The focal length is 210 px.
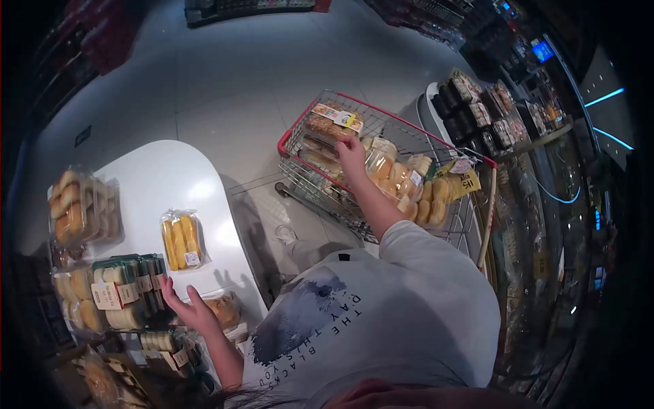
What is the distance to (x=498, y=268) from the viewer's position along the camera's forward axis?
0.854m

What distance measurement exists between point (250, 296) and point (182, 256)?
0.257 meters

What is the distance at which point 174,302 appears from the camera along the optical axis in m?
0.259

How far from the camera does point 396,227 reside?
0.390m

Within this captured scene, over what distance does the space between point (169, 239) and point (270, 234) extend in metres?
0.790

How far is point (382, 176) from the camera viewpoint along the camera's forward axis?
2.252 ft

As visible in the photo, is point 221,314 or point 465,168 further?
point 465,168

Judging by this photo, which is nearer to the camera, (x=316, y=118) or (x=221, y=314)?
(x=221, y=314)

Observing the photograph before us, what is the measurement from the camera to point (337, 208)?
92.7 centimetres

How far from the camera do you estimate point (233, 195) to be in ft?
4.019

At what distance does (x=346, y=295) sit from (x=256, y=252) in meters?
1.088

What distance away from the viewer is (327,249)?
633 mm

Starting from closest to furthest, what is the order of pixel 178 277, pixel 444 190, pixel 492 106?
pixel 178 277
pixel 444 190
pixel 492 106

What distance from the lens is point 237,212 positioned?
119.4cm

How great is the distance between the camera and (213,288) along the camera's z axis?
0.580 m

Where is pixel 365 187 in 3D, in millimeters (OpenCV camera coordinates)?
(91, -30, 420)

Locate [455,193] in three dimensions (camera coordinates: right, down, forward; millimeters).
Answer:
(516, -30, 678)

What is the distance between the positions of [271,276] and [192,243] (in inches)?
30.98

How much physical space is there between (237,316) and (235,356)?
231mm

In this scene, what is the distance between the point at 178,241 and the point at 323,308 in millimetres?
520

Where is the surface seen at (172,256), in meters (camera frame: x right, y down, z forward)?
(-0.465, 0.172, 0.520)

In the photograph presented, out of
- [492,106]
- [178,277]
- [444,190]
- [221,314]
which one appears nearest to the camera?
[221,314]
